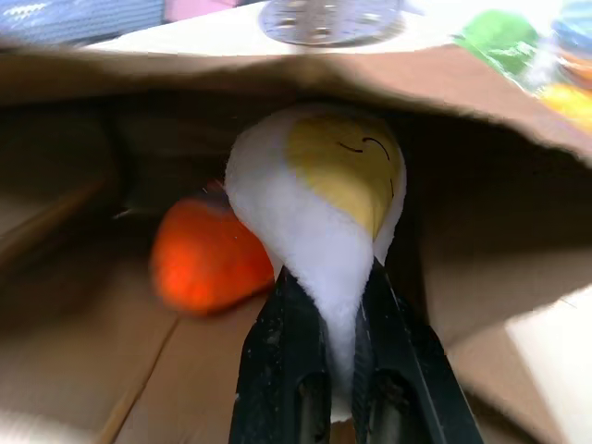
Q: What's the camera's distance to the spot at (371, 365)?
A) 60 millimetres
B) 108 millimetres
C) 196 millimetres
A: A
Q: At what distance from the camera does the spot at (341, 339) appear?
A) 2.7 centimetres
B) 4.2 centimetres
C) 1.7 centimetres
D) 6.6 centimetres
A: D
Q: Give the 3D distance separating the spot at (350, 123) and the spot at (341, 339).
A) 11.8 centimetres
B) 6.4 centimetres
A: B
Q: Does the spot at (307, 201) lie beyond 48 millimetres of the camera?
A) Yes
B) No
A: A
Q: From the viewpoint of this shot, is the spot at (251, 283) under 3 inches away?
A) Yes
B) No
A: B
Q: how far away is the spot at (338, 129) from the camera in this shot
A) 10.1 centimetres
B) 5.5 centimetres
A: A
